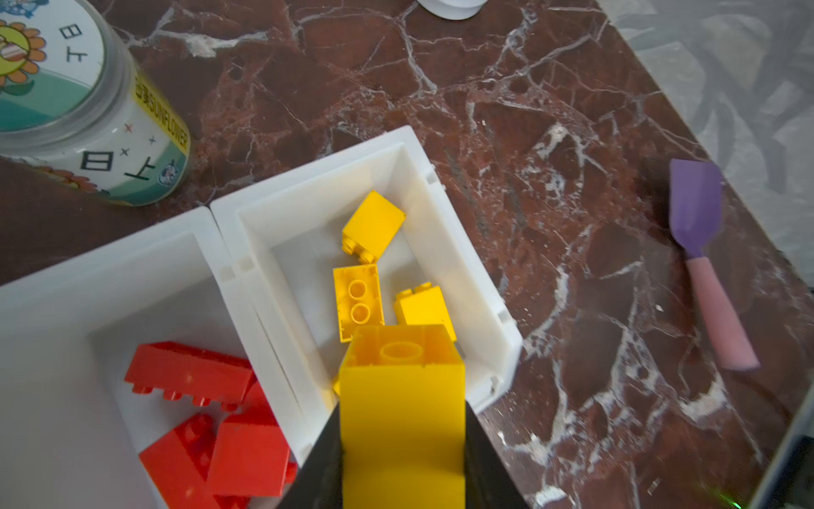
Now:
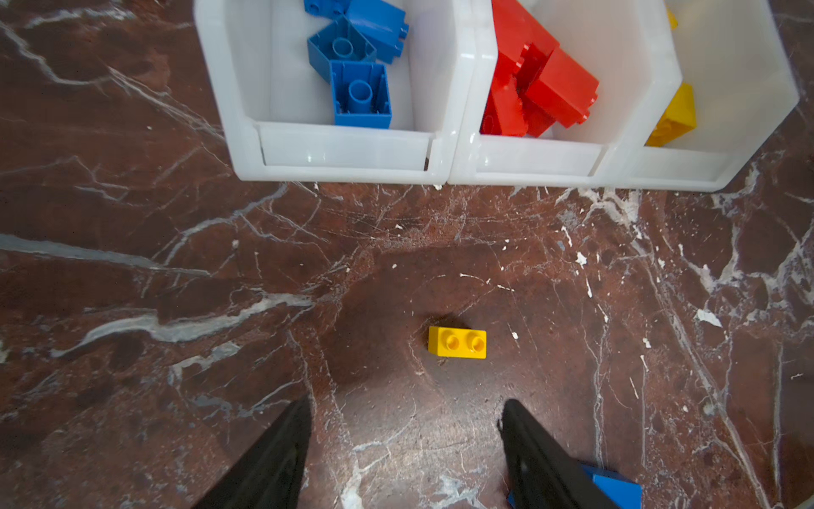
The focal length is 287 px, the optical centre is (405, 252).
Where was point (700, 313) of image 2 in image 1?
[539, 498]
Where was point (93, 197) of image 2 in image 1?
out of view
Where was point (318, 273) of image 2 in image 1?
out of view
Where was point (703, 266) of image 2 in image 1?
[531, 438]
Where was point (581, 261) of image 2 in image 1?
out of view
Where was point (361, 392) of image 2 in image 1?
out of view
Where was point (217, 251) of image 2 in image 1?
out of view
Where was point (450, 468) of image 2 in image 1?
out of view
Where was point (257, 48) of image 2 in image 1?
out of view
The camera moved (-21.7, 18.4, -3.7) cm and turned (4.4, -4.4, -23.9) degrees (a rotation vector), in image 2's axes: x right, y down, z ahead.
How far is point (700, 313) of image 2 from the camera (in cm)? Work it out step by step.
Match in image 1: (539, 498)
Lens distortion: small, but non-square pixels can throw off triangulation
Depth by eye ≈ 24.6 cm
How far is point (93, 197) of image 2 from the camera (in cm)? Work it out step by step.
Match in image 1: out of view, so can't triangulate
Depth by eye ≈ 16.1 cm
